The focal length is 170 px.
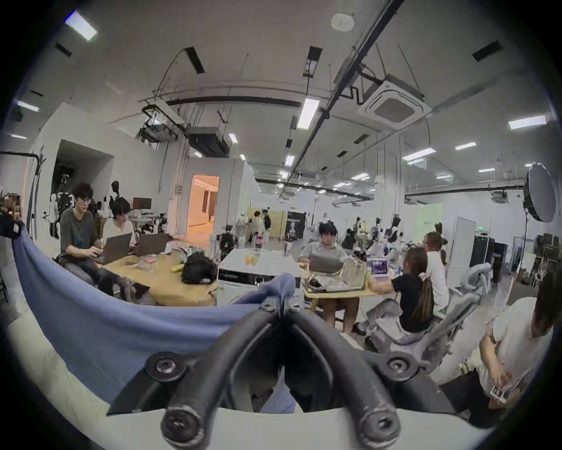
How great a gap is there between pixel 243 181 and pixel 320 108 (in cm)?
392.7

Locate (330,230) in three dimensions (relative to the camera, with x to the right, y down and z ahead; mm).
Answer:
(611, 62, 1974)

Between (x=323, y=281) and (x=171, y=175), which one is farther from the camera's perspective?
(x=171, y=175)

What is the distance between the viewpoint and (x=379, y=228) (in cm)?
440.1

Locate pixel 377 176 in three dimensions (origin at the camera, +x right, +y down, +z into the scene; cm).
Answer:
(379.3, -190.4, 566.2)

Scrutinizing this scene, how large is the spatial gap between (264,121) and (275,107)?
91.0 cm

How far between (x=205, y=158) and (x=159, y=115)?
239.8 centimetres

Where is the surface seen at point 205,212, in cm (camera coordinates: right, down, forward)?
(-310.4, -52.9, 644.4)

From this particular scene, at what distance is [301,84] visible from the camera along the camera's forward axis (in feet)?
9.45

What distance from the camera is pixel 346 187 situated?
737.5cm

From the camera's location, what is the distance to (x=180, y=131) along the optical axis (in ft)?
15.51

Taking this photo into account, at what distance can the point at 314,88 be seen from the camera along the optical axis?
293.4cm

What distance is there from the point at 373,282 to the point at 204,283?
1274mm

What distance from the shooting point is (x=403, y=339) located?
785 millimetres

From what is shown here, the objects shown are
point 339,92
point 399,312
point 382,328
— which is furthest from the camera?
point 339,92

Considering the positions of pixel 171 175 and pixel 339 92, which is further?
pixel 171 175

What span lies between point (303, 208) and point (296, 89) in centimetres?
484.0

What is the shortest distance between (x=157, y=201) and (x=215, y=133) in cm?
310.4

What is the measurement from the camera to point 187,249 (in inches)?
50.60

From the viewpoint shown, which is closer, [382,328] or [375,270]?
[382,328]

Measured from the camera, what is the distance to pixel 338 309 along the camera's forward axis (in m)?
1.46

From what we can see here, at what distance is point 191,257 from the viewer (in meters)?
1.05

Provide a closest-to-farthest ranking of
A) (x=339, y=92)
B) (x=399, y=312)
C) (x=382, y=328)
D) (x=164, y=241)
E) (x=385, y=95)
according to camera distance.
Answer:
(x=382, y=328) < (x=399, y=312) < (x=164, y=241) < (x=385, y=95) < (x=339, y=92)
